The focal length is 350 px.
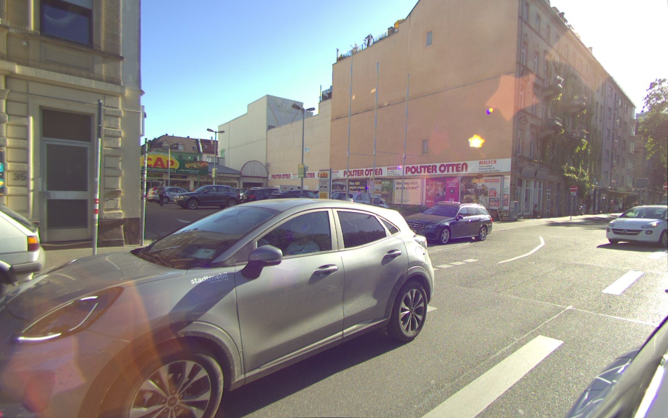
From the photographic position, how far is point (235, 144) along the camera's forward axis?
7669cm

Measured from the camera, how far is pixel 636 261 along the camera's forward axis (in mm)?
8913

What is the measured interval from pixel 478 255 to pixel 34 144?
38.1ft

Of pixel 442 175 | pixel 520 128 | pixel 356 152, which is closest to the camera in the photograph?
pixel 520 128

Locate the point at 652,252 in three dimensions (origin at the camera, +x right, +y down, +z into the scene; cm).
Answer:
(972, 137, 1038)

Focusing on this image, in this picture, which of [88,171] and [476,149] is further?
[476,149]

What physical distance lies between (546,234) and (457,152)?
54.2 feet

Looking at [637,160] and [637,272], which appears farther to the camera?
[637,160]

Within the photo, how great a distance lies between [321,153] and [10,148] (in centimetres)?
4177

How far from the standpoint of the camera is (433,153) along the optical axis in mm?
32659

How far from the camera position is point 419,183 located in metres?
33.8

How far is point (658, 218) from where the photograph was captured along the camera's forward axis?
12.4 metres

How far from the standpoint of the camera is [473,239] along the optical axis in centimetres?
1424

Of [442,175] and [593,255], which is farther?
[442,175]

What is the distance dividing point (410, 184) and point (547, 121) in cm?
1317

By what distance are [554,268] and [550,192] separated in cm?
2888

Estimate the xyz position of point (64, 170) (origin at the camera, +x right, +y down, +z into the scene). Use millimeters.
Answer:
(-6647, -841, 8676)

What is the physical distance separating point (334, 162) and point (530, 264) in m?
38.2

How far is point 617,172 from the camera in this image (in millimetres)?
50924

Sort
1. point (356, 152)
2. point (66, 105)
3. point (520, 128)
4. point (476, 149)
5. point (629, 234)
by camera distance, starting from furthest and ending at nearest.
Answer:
1. point (356, 152)
2. point (476, 149)
3. point (520, 128)
4. point (629, 234)
5. point (66, 105)

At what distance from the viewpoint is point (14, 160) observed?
790cm

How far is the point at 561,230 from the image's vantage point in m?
18.4

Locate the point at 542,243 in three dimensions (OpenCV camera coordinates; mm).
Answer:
(7918, 1368, 12856)
